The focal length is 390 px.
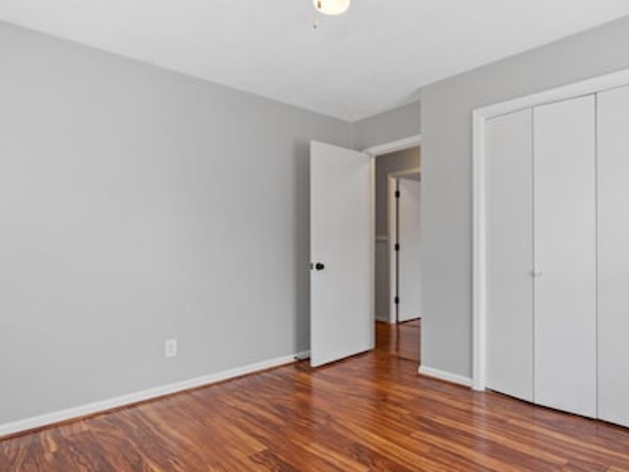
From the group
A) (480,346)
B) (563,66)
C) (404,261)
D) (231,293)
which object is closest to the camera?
(563,66)

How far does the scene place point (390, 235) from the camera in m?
5.34

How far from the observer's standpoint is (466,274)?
2829 mm

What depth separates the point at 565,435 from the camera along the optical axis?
202cm

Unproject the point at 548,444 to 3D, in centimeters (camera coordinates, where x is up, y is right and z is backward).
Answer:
(-114, 128, -194)

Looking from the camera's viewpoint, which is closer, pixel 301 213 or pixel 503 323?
pixel 503 323

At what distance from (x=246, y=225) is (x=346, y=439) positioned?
6.46 ft

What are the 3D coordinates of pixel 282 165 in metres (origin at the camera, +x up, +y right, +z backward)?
(0.66, -0.26, -3.74)

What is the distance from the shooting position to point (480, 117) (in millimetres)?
2722

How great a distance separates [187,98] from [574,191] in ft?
9.52

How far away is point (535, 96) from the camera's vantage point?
2.40 meters

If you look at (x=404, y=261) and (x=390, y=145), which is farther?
(x=404, y=261)

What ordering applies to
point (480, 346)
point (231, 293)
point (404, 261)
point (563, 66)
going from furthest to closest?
point (404, 261) > point (231, 293) > point (480, 346) > point (563, 66)

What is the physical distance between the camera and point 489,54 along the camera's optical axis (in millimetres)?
2545

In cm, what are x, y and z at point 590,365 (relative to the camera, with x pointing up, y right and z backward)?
(-81, 171, -215)

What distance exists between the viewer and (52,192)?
2756 mm

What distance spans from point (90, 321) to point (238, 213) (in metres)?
1.28

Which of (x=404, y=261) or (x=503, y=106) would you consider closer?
(x=503, y=106)

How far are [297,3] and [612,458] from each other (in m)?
2.92

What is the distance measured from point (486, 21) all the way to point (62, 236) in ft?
9.65

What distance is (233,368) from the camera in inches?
135

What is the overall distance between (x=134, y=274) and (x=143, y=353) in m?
0.57

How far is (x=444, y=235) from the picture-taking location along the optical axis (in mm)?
2997
